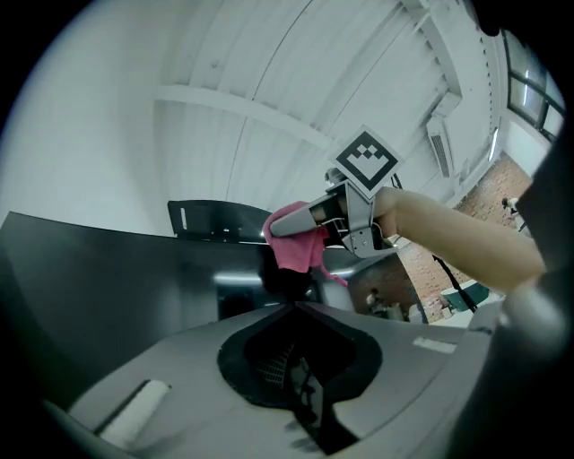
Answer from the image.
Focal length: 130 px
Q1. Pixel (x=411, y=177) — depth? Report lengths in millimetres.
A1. ~1806 millimetres

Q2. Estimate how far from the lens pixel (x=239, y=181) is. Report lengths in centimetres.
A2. ~139.0 centimetres

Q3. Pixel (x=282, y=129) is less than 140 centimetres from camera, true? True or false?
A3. True

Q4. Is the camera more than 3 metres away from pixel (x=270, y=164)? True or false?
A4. False

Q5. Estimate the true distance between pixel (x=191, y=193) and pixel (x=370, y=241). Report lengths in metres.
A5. ~1.761 metres

